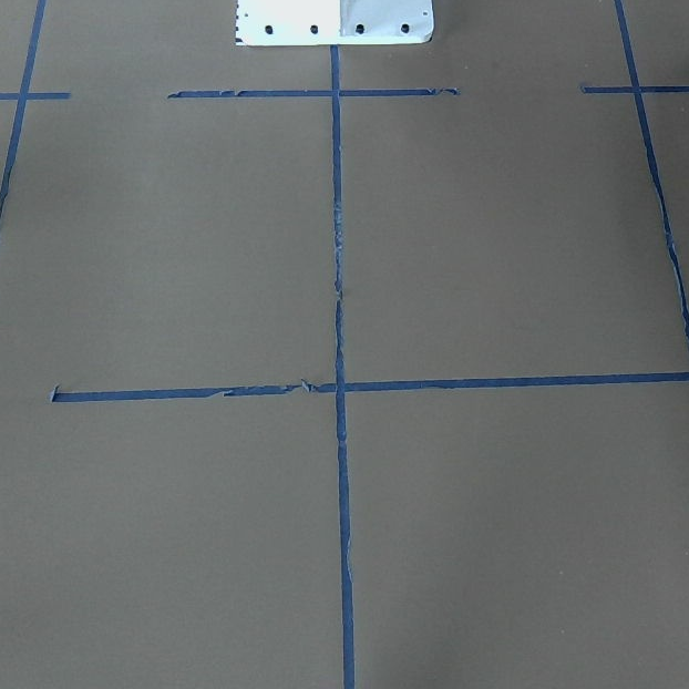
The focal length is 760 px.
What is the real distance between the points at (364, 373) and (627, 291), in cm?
32.4
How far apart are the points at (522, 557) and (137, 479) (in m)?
0.40
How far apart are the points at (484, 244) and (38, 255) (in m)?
0.52
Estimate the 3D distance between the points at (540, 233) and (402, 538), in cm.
39.4
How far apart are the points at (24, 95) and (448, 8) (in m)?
0.57
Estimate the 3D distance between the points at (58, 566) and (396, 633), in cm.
33.8
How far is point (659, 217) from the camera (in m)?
0.95
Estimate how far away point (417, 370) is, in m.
0.85
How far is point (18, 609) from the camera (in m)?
0.73
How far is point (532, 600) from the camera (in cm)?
75.3
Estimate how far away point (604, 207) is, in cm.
95.0
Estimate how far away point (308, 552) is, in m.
0.76
